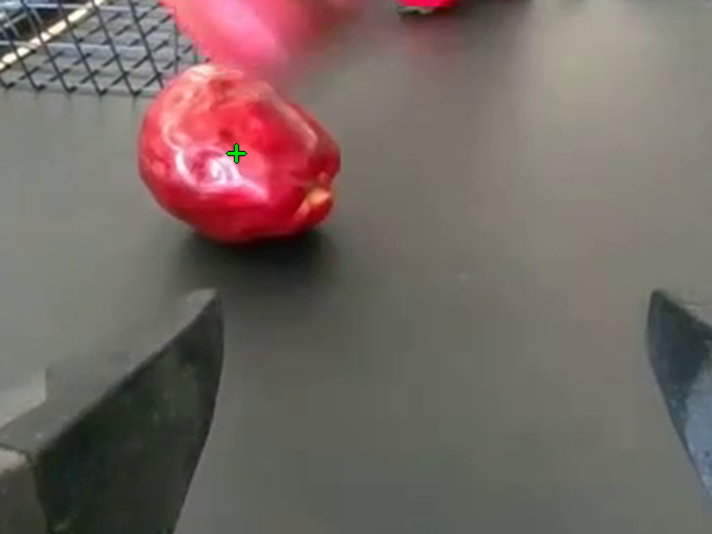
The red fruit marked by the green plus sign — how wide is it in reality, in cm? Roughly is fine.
9
